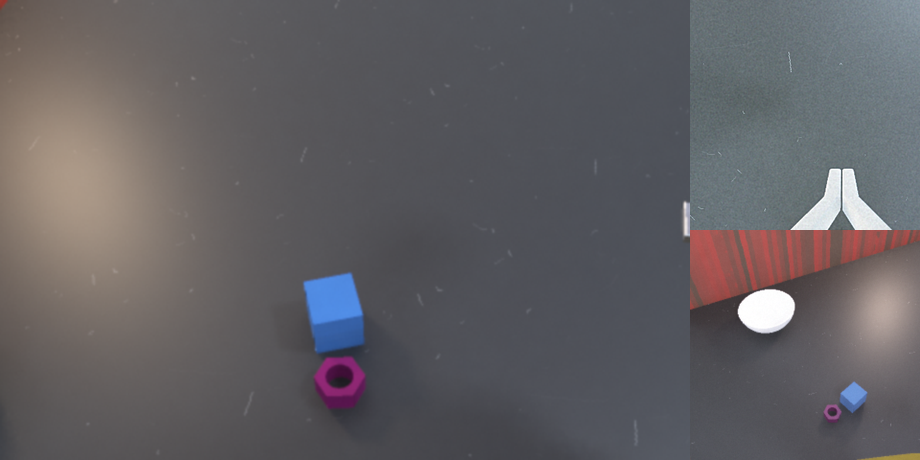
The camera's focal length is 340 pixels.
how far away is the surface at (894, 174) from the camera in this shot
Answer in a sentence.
In this image, the depth of the surface at (894, 174) is roughly 37.1 centimetres.
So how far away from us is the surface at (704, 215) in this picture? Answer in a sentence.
In camera coordinates, the surface at (704, 215) has a depth of 41.2 centimetres.
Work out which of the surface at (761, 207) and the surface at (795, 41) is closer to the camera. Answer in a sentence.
Of the surface at (795, 41) and the surface at (761, 207), the one nearer the lens is the surface at (795, 41).
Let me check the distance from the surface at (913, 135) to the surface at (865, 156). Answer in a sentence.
The Euclidean distance from the surface at (913, 135) to the surface at (865, 156) measures 5.6 centimetres.
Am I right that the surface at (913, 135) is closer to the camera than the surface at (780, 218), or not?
Yes.
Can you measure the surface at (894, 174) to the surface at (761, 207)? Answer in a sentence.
From the surface at (894, 174) to the surface at (761, 207) it is 15.7 centimetres.
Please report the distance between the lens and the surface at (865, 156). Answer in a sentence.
The surface at (865, 156) is at a depth of 36.1 centimetres.
